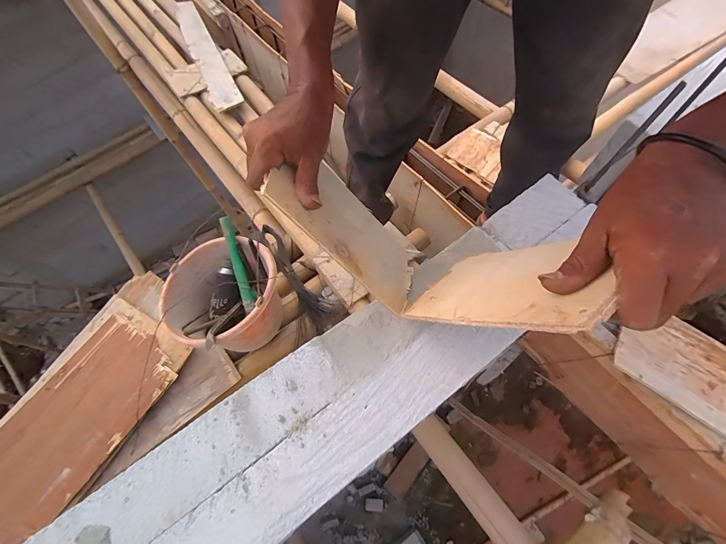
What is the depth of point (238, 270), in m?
0.878
